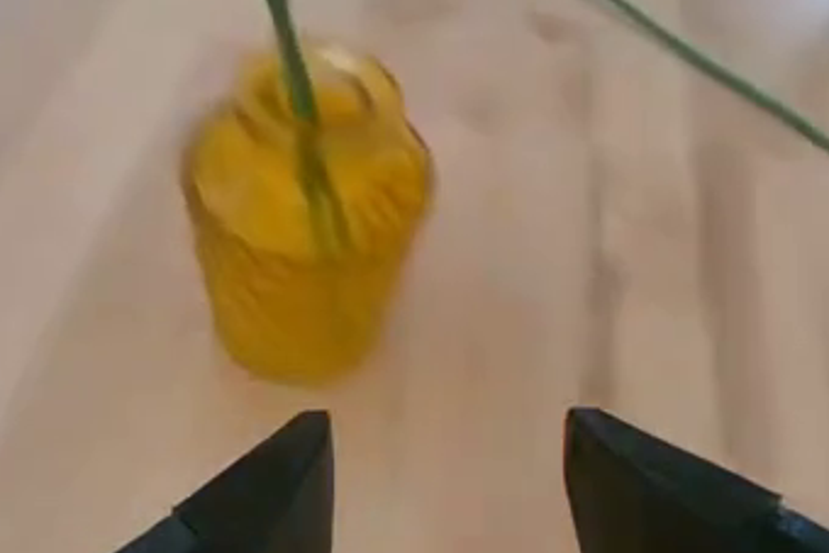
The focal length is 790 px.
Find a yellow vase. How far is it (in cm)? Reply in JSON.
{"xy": [301, 215], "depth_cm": 20.4}
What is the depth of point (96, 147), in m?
0.324
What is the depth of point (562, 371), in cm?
28.5
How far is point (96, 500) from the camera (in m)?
0.237
